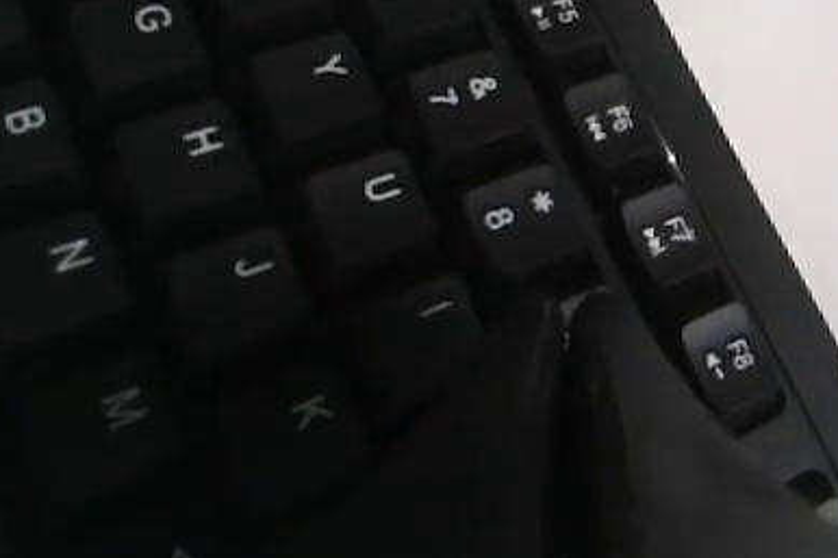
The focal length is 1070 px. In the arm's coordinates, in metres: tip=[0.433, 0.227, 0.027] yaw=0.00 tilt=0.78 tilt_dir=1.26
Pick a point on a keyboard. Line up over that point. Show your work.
Keyboard: at (272, 57)
Spot straight below the gripper: (517, 445)
Gap right in the picture ≈ -0.036 m
Gap up in the picture ≈ 0.050 m
Picture right, in the arm's axes = (cos(yaw), sin(yaw)) = (cos(0.00), sin(0.00)) = (1.000, 0.000)
Picture up, in the arm's axes = (-sin(yaw), cos(yaw)) = (0.000, 1.000)
Move = gap right * picture right + gap up * picture up = -0.036 * (1.000, 0.000) + 0.050 * (0.000, 1.000) = (-0.036, 0.050) m
Goal = tip + move = (0.433, 0.227) + (-0.036, 0.050) = (0.397, 0.277) m
Length of the move = sqrt((-0.036)^2 + 0.050^2) = 0.062 m
Already lined up (within 0.02 m)? 0.062 >= 0.02, so no
